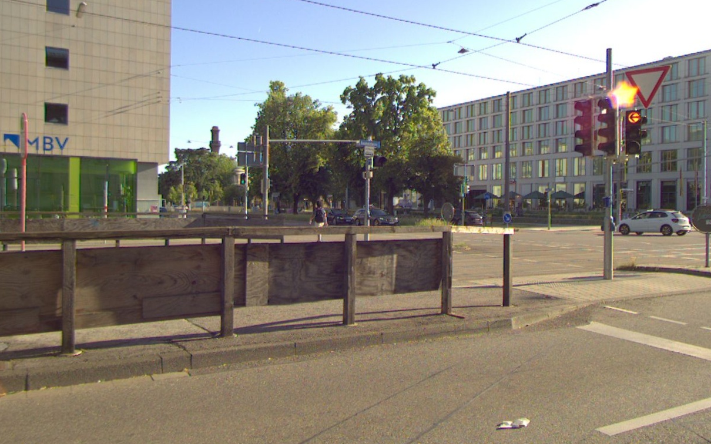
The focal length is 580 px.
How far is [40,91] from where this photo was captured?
34782 millimetres

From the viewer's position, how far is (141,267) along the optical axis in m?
5.37

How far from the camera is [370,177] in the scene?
71.2 metres

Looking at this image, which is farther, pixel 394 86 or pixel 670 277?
pixel 394 86

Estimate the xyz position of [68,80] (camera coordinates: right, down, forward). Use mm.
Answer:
(-17918, -8491, 35528)

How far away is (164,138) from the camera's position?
3870cm

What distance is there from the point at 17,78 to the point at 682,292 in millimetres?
36621

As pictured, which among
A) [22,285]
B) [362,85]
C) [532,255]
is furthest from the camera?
[362,85]

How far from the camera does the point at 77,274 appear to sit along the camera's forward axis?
509cm

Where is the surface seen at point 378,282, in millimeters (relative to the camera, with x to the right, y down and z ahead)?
(259, 685, 6816)

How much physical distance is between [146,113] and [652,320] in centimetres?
3615

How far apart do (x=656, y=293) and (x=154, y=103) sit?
35.2 metres

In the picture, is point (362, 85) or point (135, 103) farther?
point (362, 85)

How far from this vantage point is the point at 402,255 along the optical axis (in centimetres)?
701

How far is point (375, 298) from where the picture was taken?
27.2ft

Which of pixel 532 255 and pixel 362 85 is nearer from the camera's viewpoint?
pixel 532 255

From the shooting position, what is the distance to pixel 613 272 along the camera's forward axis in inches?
460

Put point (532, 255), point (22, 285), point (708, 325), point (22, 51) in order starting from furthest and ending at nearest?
1. point (22, 51)
2. point (532, 255)
3. point (708, 325)
4. point (22, 285)

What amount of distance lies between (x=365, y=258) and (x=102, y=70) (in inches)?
1391

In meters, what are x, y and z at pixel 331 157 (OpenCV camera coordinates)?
(-3.01, -7.76, 72.32)

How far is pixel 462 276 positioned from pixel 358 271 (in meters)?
5.05

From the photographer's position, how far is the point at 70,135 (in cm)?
3571

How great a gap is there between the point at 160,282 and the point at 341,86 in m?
62.5
